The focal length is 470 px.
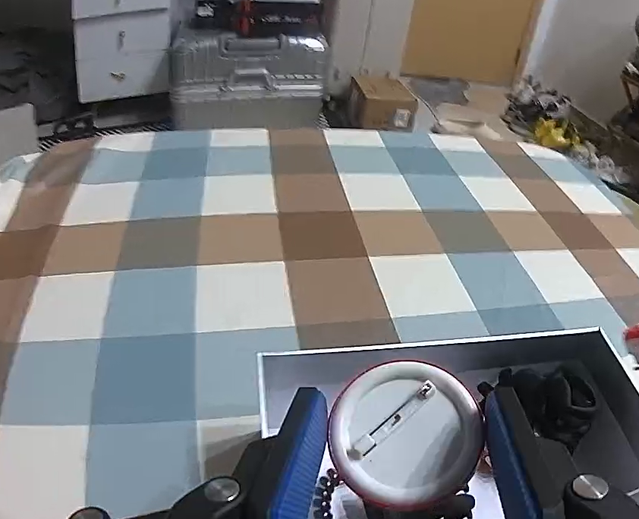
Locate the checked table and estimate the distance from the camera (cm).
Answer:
[252,239], 36.0 cm

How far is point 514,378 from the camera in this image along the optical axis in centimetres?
22.9

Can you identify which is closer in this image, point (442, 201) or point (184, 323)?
point (184, 323)

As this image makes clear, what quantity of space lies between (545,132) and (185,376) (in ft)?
5.428

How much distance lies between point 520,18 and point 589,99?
579mm

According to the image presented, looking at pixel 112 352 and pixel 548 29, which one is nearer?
pixel 112 352

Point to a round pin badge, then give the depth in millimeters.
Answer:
(404, 434), 115 millimeters

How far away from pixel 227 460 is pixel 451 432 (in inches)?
5.75

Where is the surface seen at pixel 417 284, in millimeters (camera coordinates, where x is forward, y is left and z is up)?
(334, -71, -18)

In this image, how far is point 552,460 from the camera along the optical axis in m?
0.078

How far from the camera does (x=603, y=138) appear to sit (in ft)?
5.291

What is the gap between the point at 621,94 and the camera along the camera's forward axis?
1651 millimetres

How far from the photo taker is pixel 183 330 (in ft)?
0.932

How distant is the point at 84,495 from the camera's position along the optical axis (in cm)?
19.4

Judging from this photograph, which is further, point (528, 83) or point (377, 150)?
point (528, 83)

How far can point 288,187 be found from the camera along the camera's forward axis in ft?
1.384

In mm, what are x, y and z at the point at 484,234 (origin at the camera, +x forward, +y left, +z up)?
(391, -144, 23)

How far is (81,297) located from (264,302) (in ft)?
0.436

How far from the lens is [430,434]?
0.114m
